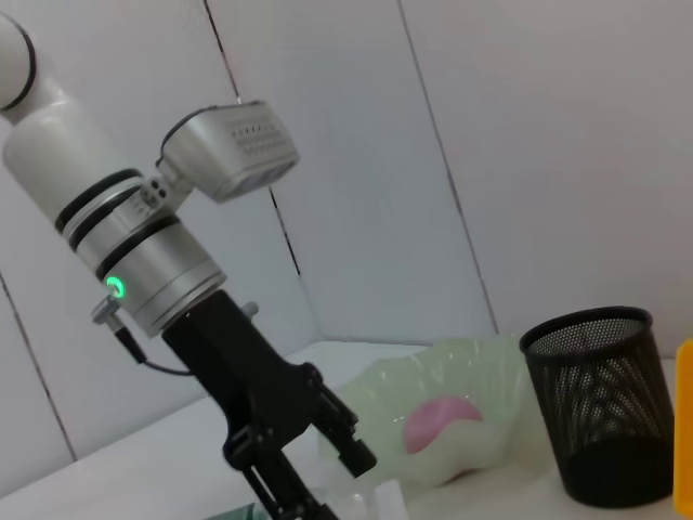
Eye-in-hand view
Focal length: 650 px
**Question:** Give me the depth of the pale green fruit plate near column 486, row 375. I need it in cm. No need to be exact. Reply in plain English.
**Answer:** Roughly 62 centimetres from the viewpoint.

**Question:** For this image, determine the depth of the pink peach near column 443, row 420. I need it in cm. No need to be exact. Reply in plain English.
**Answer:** The depth is 52 centimetres.

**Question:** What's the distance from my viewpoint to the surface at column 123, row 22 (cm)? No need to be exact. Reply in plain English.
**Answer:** Maybe 95 centimetres.

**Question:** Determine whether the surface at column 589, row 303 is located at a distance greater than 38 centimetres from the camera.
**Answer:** yes

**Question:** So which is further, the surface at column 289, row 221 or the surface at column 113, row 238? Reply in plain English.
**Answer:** The surface at column 289, row 221, I'd say.

